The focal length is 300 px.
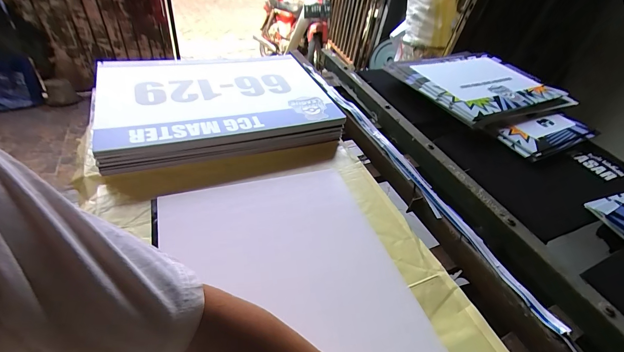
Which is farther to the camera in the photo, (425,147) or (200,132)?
(425,147)

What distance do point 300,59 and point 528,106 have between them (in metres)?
0.860

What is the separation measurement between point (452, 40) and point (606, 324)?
189.6 cm

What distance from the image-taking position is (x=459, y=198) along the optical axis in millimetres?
766

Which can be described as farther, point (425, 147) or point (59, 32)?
point (59, 32)

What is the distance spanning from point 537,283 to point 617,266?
211mm

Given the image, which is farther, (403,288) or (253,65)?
(253,65)

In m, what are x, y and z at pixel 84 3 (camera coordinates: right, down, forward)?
(-1.577, -1.194, 2.073)

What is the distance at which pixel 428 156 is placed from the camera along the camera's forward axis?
0.840 meters

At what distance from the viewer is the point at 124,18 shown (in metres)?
2.249

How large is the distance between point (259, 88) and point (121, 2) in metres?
1.984

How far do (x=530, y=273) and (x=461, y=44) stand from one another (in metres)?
1.820

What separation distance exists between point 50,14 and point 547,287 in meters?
3.041

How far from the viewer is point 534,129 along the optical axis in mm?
1004

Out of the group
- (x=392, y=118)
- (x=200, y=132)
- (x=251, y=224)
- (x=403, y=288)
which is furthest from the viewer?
(x=392, y=118)

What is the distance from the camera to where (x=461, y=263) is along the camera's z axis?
617 mm

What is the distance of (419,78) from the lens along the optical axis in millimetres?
1081

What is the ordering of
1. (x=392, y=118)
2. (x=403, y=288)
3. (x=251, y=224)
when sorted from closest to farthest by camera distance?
(x=403, y=288) → (x=251, y=224) → (x=392, y=118)

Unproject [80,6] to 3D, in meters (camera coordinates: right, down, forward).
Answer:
(-1.609, -1.176, 2.079)

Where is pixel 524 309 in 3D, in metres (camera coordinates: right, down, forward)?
(0.368, 0.231, 0.517)

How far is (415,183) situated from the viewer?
71.9 cm

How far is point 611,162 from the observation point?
0.960 meters

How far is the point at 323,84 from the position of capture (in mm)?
1017
